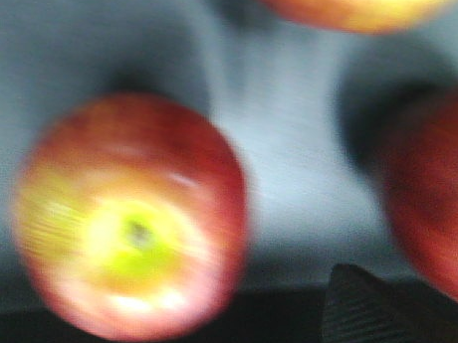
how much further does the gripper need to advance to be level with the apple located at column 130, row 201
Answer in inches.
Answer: Approximately 0.5 inches.
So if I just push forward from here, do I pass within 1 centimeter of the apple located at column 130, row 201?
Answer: No
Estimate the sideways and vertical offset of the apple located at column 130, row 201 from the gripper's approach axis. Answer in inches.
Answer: 0.3 inches to the left and 0.8 inches up.
